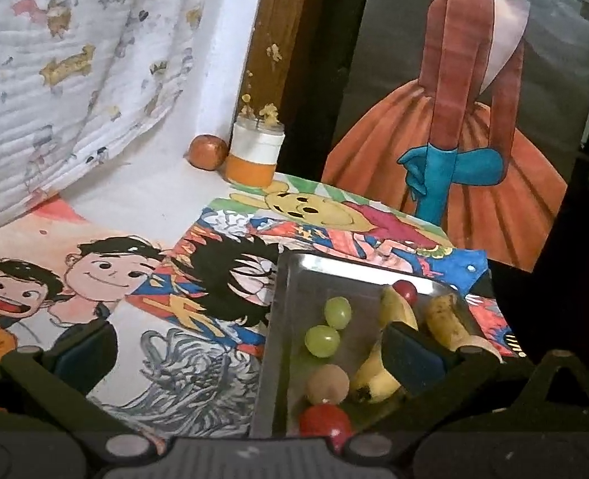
Work out how much farther the spot at pixel x=305, y=166 lies from the camera than the spot at pixel x=369, y=296 does.
Something like 54.4 centimeters.
Camera-to-spot at pixel x=307, y=173 range?
Looks like 96.3 centimeters.
Please verify whether the lens is less than 50 centimeters from the spot at pixel x=230, y=336. Return a boolean.
true
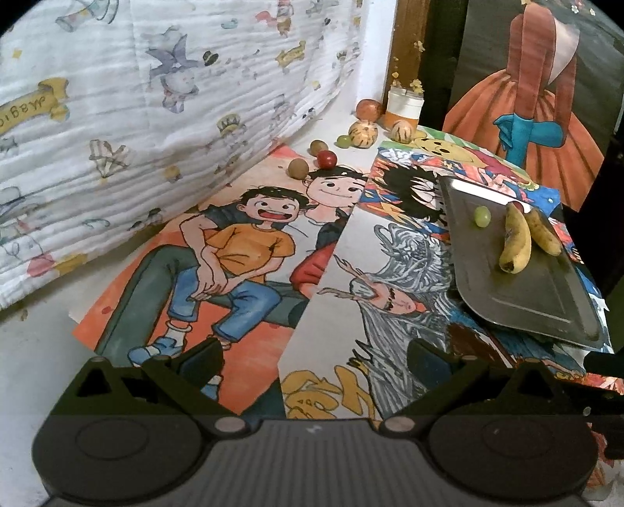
Work out how much farther the spot at pixel x=277, y=247 lies from the camera than the spot at pixel x=92, y=132 does.
Something like 12.2 centimeters.
Camera-to-spot at pixel x=122, y=338 range?
Looks like 16.4 centimeters.
Please verify whether the lens is less than 20 centimeters from the spot at pixel x=233, y=187. Return a boolean.
false
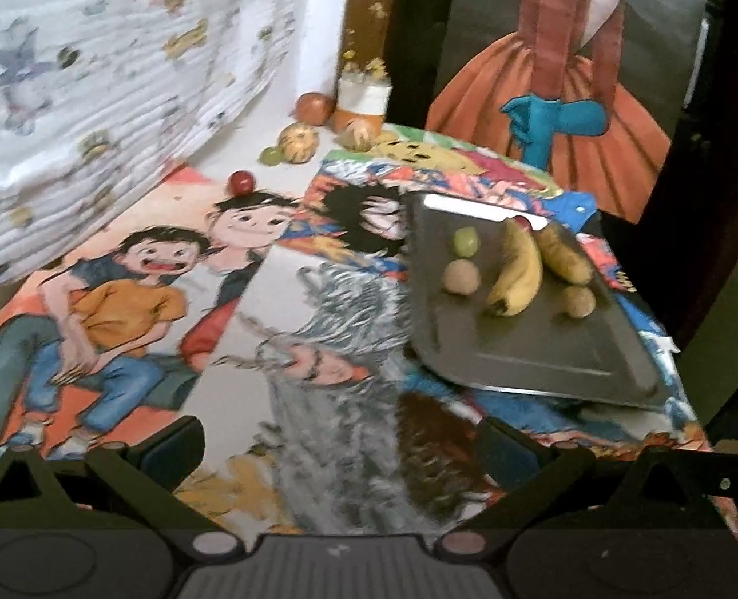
Work out how much farther the spot at pixel x=619, y=390 lies from the camera than the spot at pixel x=246, y=534 does.
Something like 12.5 centimeters.
Camera-to-spot at pixel x=72, y=325 range?
Looks like 21.7 centimeters.
Please verify whether the lens is less than 4 centimeters from the spot at pixel x=546, y=482. Return a boolean.
false
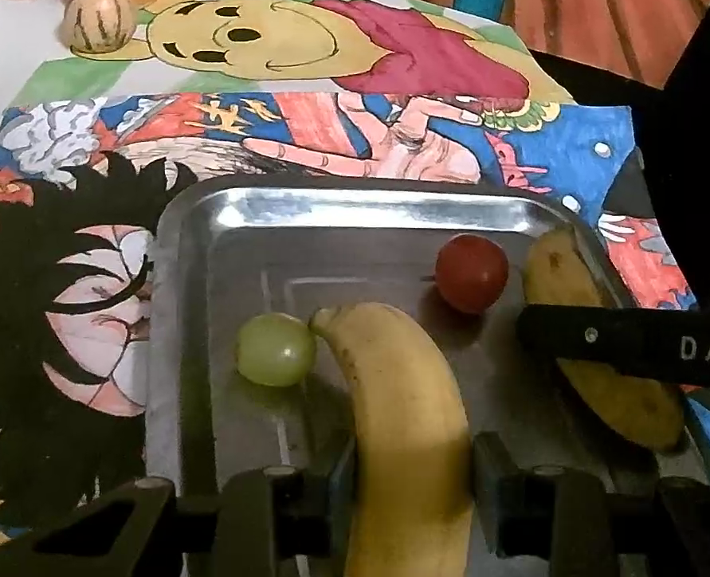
Work out how much farther the spot at pixel x=107, y=395 lies from the camera than the spot at pixel x=673, y=496 does.
Something like 10.4 centimeters.
Camera-to-spot at pixel x=452, y=110 range?
Looks like 31.8 centimeters.
Please verify whether the lens is less than 10 centimeters from the spot at pixel x=550, y=418. Return a boolean.
false
